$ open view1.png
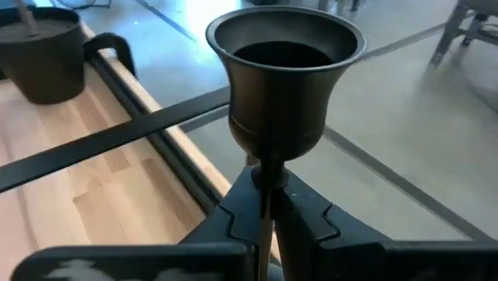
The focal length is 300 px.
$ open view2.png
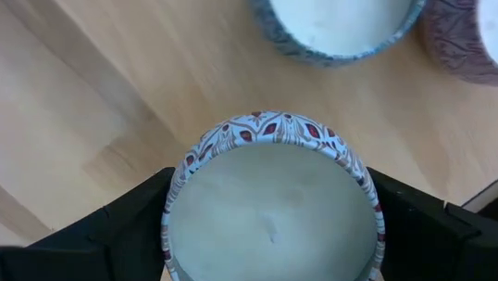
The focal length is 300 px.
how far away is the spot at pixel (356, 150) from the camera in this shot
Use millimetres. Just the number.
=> 154
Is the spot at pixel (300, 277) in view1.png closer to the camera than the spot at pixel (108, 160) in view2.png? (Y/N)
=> Y
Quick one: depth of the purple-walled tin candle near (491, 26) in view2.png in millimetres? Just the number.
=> 119
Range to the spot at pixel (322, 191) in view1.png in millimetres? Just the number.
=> 1401
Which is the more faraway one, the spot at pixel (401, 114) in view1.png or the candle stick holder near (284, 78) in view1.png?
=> spot at pixel (401, 114) in view1.png
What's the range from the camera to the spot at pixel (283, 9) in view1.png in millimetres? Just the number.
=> 97
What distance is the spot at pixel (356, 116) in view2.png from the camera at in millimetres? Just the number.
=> 150
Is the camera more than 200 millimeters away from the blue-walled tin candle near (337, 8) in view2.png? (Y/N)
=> N
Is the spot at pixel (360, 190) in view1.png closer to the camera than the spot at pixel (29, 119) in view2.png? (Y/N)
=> N
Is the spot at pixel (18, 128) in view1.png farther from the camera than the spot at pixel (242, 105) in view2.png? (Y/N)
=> Y
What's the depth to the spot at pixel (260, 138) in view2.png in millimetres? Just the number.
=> 74
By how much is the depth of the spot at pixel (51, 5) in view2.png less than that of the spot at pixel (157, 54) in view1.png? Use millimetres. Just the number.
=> 2140
